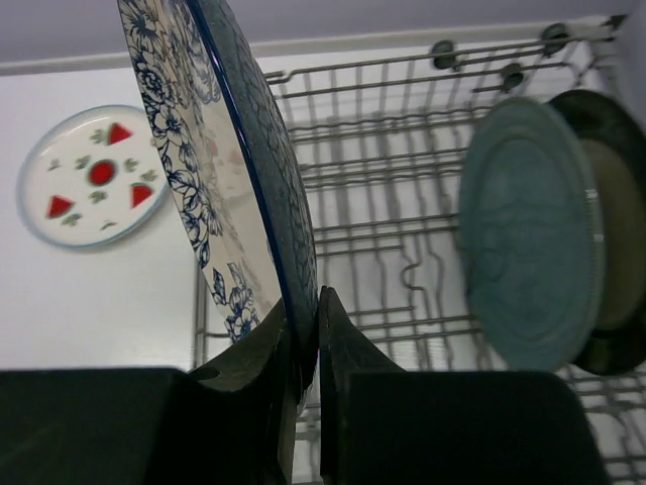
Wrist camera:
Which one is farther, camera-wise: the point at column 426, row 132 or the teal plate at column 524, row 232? The point at column 426, row 132
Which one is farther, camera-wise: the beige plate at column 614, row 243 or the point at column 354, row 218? The point at column 354, row 218
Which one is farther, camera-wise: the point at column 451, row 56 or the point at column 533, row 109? The point at column 451, row 56
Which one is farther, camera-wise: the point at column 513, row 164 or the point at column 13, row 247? The point at column 13, row 247
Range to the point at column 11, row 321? 46 cm
